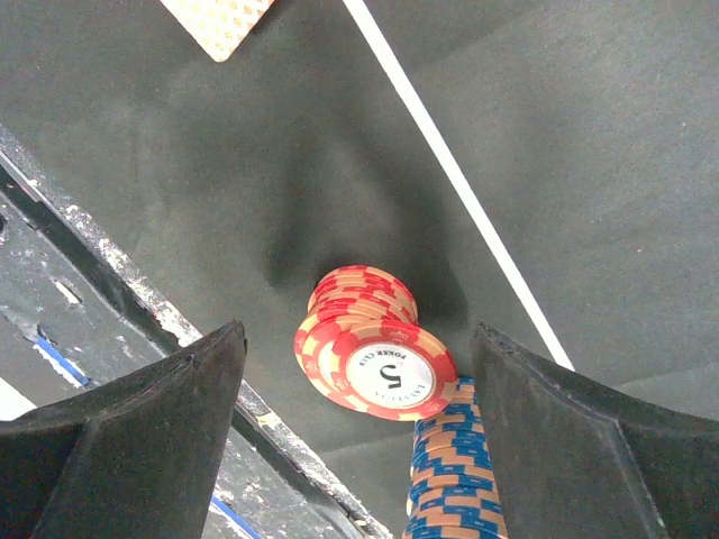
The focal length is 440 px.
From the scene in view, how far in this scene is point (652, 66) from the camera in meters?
0.105

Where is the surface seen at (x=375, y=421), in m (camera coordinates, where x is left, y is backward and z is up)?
(-0.007, -0.200, -0.067)

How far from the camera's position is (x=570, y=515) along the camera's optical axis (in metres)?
0.077

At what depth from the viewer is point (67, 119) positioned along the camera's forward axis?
15.2 cm

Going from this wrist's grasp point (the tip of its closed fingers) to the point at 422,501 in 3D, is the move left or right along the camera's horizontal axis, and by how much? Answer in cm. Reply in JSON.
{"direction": "right", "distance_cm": 2.1}

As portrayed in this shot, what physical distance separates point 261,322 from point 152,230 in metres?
0.056

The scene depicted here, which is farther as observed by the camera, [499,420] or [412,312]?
[412,312]

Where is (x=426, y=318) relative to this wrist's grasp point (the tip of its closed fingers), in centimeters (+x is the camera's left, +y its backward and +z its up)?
(-2.6, -1.2, 0.4)

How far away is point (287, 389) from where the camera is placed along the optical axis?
20.2 centimetres

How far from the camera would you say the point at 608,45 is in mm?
105

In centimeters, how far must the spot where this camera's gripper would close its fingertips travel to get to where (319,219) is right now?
4.0

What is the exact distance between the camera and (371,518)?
0.258 meters

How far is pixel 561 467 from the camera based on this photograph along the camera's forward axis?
0.261 ft

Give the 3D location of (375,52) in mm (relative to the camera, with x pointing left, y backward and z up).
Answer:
(-4, -118, 60)

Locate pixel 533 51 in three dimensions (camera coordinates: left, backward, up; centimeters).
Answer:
(-4.3, -10.9, 5.6)

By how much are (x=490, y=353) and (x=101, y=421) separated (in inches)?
3.68

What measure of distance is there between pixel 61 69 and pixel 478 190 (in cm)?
14.0

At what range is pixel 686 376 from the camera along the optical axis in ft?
0.488

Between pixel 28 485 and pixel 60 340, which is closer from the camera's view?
pixel 28 485

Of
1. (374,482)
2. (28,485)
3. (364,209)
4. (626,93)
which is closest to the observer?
(28,485)

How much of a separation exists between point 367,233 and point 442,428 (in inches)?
2.87

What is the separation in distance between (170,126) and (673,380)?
0.191m

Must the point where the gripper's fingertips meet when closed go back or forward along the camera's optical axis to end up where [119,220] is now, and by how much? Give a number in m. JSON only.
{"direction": "forward", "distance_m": 0.022}

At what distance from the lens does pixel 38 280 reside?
0.208 m

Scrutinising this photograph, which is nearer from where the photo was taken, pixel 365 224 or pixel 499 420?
pixel 499 420

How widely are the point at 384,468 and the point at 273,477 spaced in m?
0.076

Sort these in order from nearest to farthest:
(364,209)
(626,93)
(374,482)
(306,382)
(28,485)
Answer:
(28,485), (626,93), (364,209), (306,382), (374,482)
